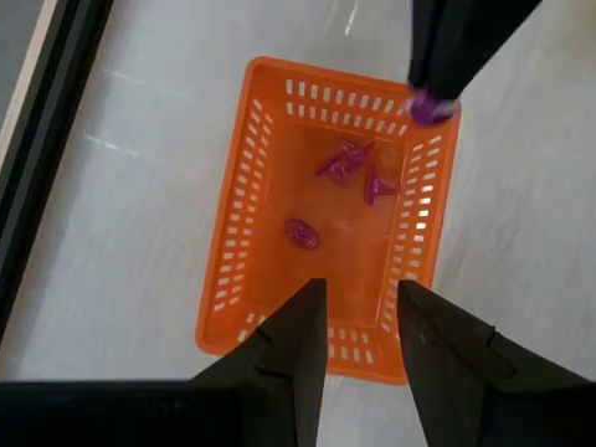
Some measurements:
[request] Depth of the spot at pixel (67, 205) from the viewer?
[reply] roughly 270 millimeters
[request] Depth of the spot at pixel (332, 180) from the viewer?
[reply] roughly 258 millimeters
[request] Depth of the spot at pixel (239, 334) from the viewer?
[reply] roughly 223 millimeters
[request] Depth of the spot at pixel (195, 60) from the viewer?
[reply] roughly 269 millimeters
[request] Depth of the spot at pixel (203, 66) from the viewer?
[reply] roughly 269 millimeters
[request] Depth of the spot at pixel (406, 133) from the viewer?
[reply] roughly 244 millimeters
